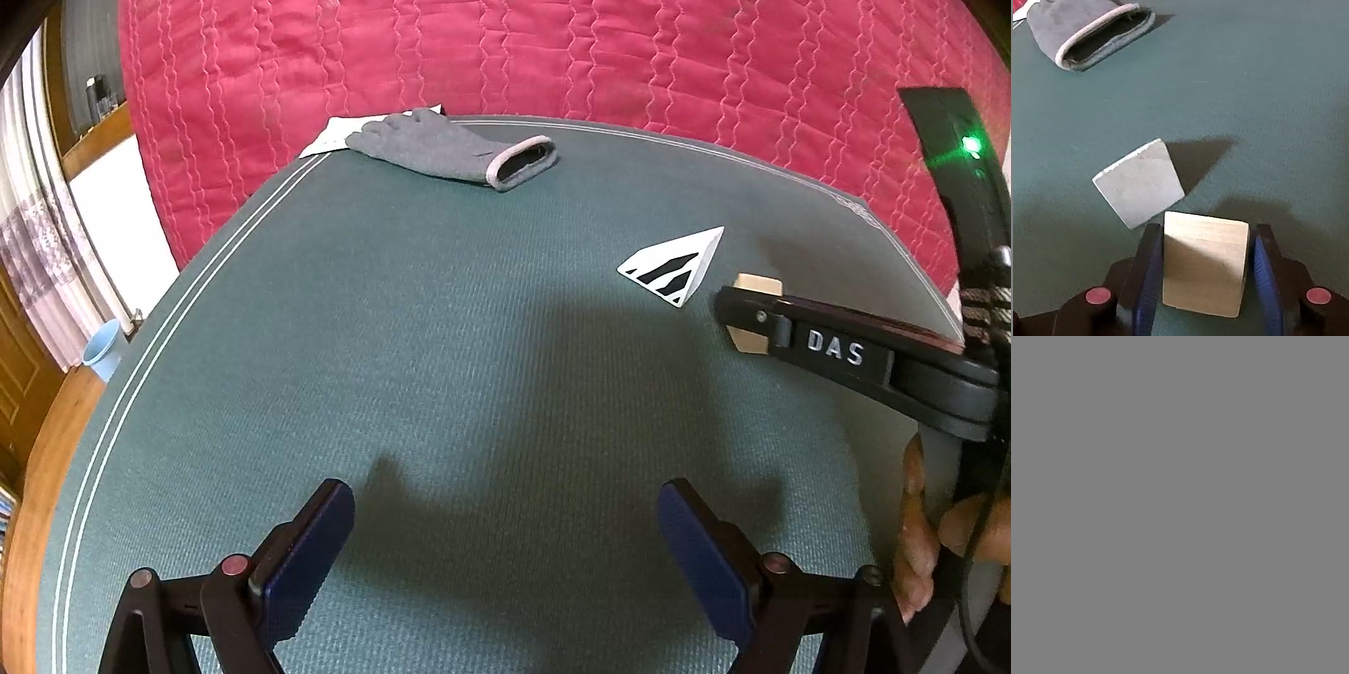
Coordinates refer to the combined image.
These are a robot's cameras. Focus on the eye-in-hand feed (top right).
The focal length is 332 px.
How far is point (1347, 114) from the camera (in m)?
0.167
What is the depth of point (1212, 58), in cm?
22.0
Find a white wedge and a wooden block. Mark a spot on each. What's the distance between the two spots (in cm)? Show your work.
White wedge: pixel (1141, 183), depth ≈ 12.7 cm
Wooden block: pixel (1205, 269), depth ≈ 10.9 cm
Offset in the image plane ≈ 3.7 cm
Depth offset = 12.7 − 10.9 = 1.8 cm
Distance = √(offset in the image plane² + depth offset²) = √(3.7² + 1.8²) = 4.1 cm
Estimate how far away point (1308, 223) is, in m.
0.132
